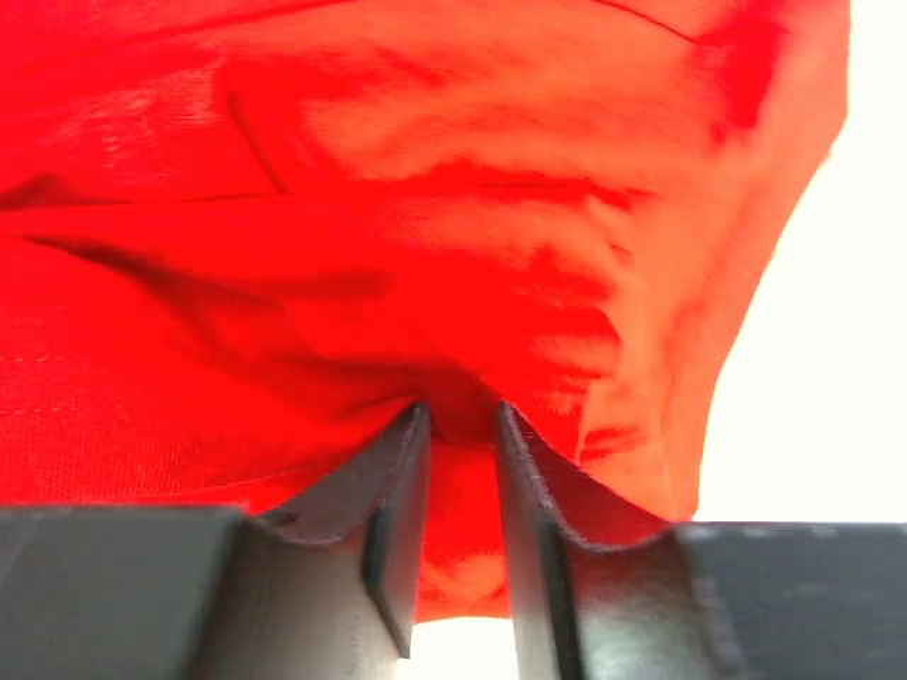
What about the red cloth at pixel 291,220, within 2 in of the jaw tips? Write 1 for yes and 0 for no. 0
